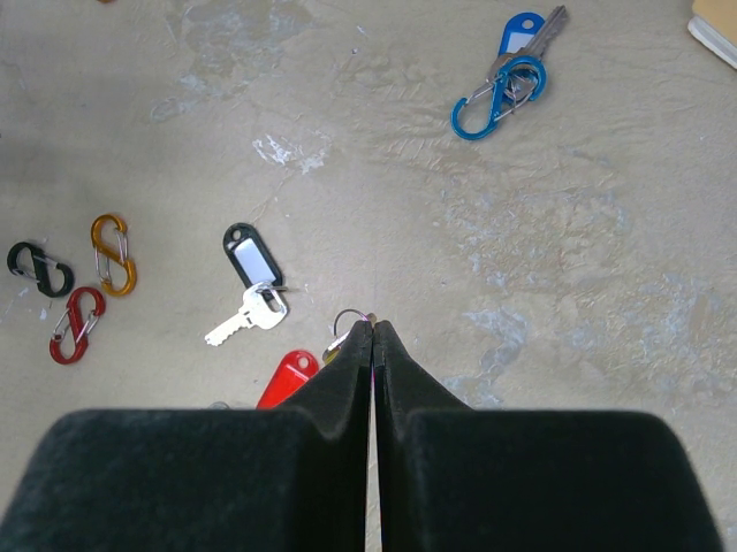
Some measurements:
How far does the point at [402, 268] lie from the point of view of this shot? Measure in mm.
Approx. 239 mm.
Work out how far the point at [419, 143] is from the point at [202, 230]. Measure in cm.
Approx. 13.5 cm.
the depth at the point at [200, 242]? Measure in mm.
Approx. 265 mm.
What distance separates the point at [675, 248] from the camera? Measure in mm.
Approx. 212 mm.
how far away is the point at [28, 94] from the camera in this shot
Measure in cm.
Approx. 30.0 cm.
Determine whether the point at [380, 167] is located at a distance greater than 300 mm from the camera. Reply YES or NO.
NO.
